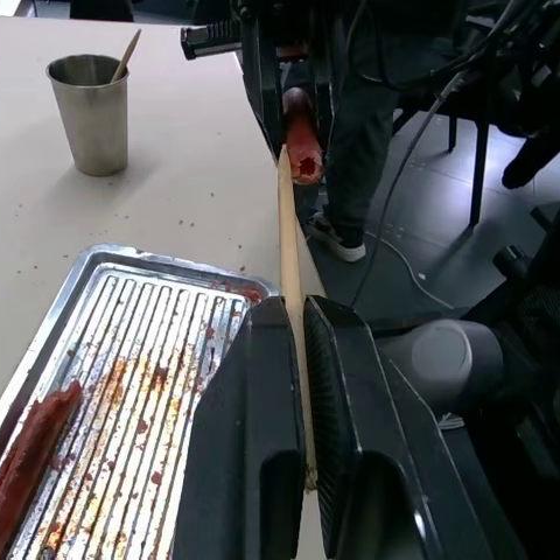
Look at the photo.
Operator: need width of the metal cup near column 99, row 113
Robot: 5.3 cm.
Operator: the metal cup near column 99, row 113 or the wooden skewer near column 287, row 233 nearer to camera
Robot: The wooden skewer.
